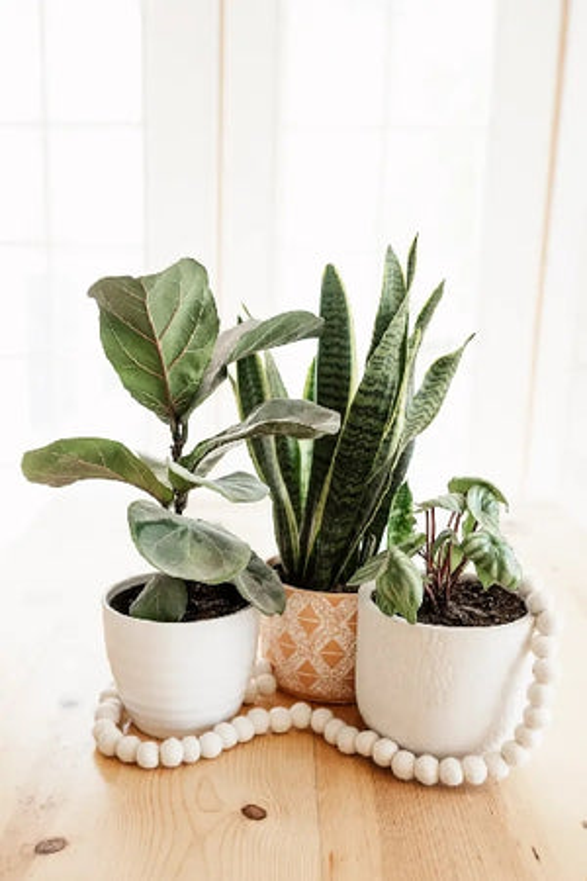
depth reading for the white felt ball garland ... 126 cm.
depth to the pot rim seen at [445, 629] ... 117 cm.
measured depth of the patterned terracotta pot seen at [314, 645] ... 131 cm.
